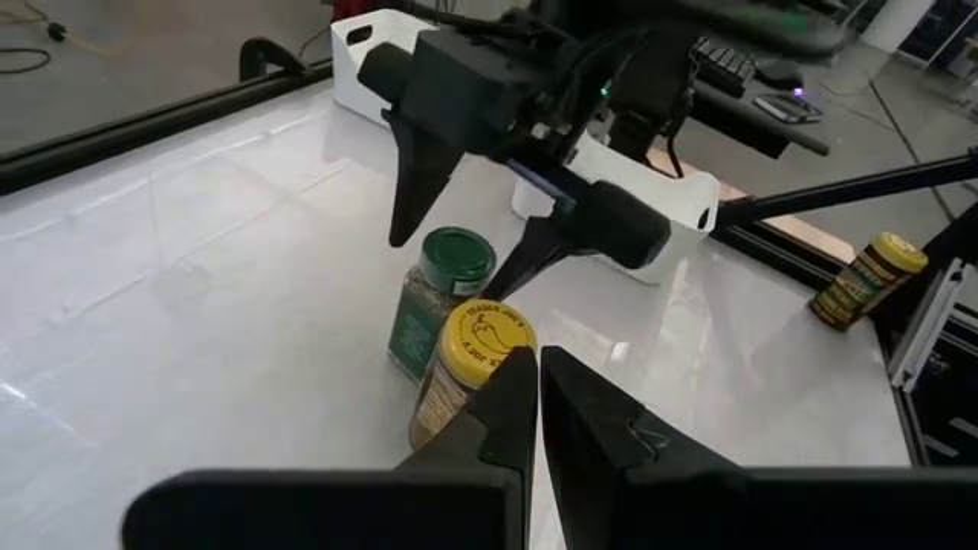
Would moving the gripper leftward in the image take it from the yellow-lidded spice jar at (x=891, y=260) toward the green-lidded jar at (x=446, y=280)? yes
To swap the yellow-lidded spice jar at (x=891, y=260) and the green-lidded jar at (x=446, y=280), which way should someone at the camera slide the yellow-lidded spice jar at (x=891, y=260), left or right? left
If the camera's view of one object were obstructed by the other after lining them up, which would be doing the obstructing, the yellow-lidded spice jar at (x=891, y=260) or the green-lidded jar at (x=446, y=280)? the green-lidded jar
